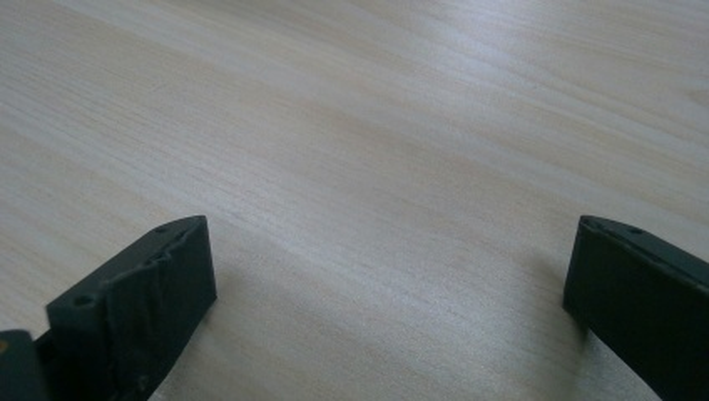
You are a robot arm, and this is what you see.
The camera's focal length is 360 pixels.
What's the z-distance of point (445, 99) from the camera? Measure in centimeters.

13.3 centimetres.

How far back from the lens is point (40, 127)? Measure in centimeters.

12.9 centimetres.

What is the range offset of point (79, 27) behind point (153, 323)? Measure in centimeters.

8.7 centimetres.

